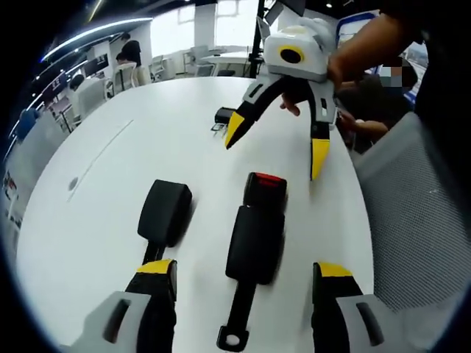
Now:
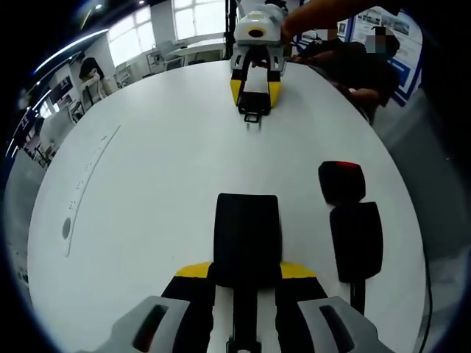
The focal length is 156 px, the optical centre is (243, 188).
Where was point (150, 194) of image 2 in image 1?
[136, 172]
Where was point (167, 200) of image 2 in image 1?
[144, 178]
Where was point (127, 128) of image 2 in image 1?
[141, 122]
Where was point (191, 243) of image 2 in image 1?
hidden
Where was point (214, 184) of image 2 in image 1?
[174, 174]
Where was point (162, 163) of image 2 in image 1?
[151, 154]
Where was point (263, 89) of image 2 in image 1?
hidden
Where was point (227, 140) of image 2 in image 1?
[199, 147]
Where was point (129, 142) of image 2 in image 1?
[138, 134]
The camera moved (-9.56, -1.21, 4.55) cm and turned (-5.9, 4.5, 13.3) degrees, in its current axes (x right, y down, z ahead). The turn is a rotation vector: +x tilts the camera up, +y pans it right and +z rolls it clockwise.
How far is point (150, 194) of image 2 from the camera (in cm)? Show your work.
Match in image 1: (136, 172)
Lens distortion: too large to triangulate
Estimated depth ≈ 16.1 cm
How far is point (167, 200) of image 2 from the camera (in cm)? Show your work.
Match in image 1: (144, 178)
Lens distortion: too large to triangulate
Estimated depth ≈ 15.7 cm
